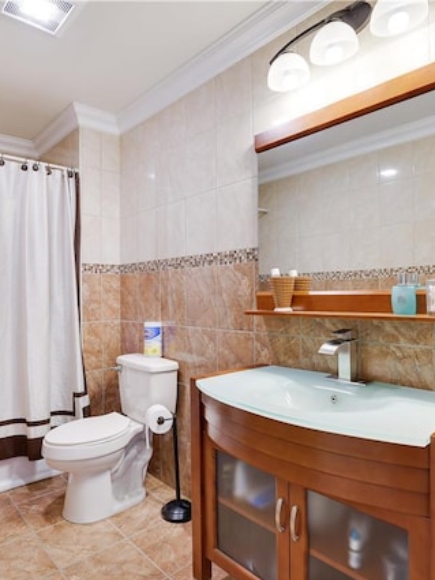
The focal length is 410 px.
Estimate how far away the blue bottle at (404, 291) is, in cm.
126.5
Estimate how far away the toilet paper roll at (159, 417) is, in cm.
212.9
